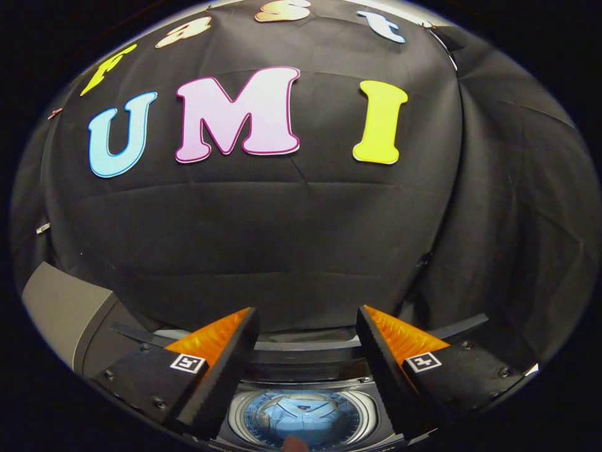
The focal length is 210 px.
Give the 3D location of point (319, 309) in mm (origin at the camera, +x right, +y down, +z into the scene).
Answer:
(71, 381, 753)

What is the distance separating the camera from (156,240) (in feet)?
1.855

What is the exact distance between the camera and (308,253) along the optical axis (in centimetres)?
64.4

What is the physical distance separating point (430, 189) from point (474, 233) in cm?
23.9

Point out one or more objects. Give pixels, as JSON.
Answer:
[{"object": "small washing machine", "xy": [311, 366]}, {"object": "grey panel", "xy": [65, 307]}, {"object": "light blue garment", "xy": [301, 415]}]

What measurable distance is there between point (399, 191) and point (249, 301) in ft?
2.229

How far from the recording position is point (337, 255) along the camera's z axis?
658 millimetres

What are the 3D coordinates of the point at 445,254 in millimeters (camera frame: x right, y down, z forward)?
(549, 119, 636)

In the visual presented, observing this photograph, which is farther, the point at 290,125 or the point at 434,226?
the point at 434,226

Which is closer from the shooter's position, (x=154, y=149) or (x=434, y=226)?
(x=154, y=149)

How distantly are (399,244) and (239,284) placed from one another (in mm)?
583

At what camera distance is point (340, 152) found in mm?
528

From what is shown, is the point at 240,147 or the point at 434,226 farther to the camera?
the point at 434,226

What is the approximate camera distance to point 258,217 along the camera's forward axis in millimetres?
579

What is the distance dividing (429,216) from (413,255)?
183 millimetres

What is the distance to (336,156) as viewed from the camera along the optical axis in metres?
0.532

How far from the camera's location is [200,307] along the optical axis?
69.0cm

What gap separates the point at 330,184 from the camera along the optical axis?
1.850 ft
